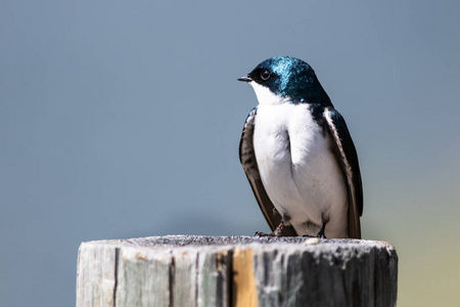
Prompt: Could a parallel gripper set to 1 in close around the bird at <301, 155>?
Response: No.

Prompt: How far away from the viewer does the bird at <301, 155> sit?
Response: 46.0 cm.

